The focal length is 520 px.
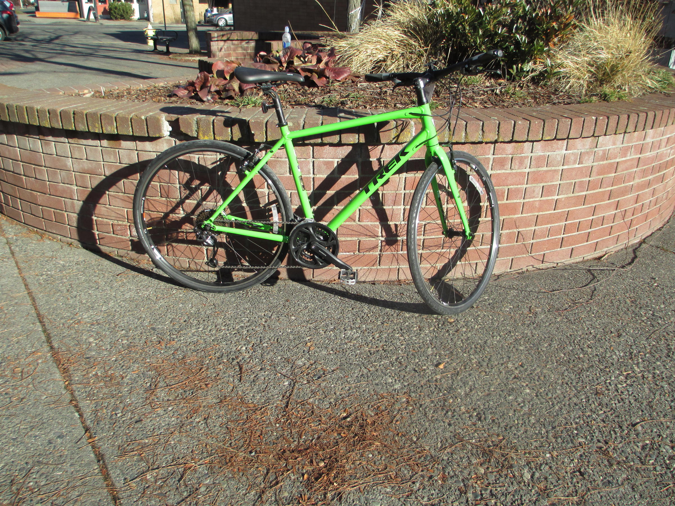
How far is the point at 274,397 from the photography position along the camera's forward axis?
224cm

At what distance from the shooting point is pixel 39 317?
9.04 ft

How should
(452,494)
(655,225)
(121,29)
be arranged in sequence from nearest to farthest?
1. (452,494)
2. (655,225)
3. (121,29)

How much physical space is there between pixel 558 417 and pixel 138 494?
64.9 inches

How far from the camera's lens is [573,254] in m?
3.64

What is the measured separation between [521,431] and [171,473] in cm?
135

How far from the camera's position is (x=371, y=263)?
326cm

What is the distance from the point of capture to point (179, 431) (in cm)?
204

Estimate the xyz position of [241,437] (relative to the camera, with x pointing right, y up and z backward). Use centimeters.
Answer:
(-37, -72, -201)

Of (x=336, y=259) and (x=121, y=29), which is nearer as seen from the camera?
(x=336, y=259)

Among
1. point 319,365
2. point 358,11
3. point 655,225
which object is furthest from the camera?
point 358,11

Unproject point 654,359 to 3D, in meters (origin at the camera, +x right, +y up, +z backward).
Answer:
(1.57, -0.53, -2.58)

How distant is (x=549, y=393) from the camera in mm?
2316

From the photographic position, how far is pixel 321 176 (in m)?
3.06

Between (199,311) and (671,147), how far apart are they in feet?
12.1

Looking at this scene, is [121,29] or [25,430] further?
[121,29]

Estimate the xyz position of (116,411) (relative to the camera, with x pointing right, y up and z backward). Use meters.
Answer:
(-0.90, -0.65, -2.12)

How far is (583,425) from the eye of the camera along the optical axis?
6.98 feet

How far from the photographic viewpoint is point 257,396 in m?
2.25

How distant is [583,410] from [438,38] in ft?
11.3

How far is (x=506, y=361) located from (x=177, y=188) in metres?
2.14

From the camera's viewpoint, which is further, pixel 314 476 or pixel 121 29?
pixel 121 29

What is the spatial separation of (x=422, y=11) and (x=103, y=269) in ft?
11.6
